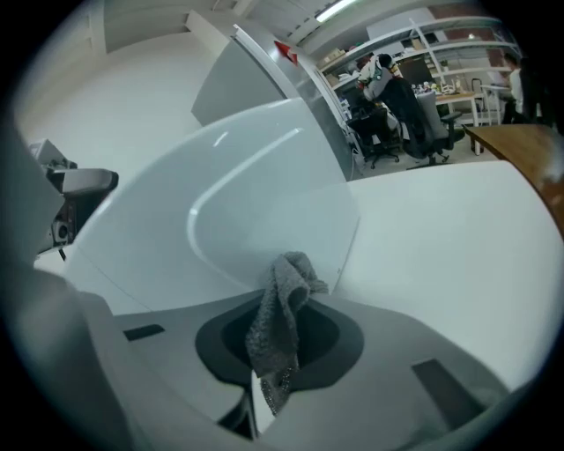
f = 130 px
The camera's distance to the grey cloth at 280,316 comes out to 8 cm.
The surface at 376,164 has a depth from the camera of 183 cm.
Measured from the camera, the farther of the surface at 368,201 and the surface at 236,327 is the surface at 368,201.
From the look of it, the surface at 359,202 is 31 cm from the camera.
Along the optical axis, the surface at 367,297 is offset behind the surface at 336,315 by 10 cm.
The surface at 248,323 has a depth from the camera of 7 cm.
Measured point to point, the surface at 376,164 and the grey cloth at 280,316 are 258 cm apart.
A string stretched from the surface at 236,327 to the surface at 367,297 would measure 19 cm.
